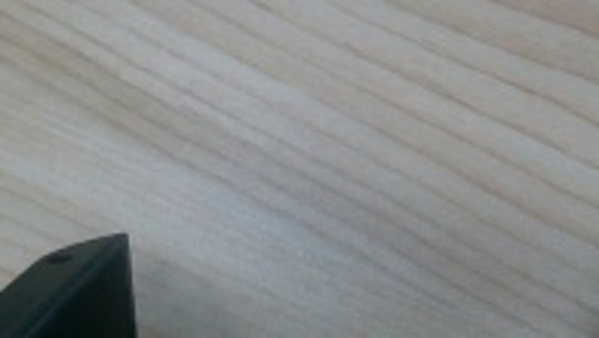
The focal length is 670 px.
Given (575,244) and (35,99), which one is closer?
(575,244)

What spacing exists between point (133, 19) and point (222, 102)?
3.0 cm

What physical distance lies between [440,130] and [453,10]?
32 millimetres

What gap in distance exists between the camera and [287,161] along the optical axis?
12.4 centimetres

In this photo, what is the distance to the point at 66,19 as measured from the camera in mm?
146

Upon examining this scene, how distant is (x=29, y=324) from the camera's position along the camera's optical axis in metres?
0.07

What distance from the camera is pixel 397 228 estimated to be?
11.5 centimetres

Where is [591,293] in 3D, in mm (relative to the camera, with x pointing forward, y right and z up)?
(107, 48, -21)

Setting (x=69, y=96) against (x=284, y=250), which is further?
(x=69, y=96)

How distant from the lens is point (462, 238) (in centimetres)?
11.3

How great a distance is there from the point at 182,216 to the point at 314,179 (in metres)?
0.02

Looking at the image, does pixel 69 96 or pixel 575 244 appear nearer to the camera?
pixel 575 244

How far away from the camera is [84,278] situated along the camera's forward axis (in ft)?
0.25

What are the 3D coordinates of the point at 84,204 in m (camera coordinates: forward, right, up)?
(0.120, -0.038, -0.007)

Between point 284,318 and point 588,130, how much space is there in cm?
6.7

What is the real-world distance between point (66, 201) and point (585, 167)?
0.09 m

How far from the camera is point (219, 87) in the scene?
0.13m

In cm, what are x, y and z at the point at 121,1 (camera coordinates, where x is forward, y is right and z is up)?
(14.8, -3.8, 3.5)

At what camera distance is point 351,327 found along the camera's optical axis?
10.5cm

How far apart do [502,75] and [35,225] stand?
9.2 centimetres

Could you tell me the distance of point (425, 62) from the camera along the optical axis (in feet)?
0.44
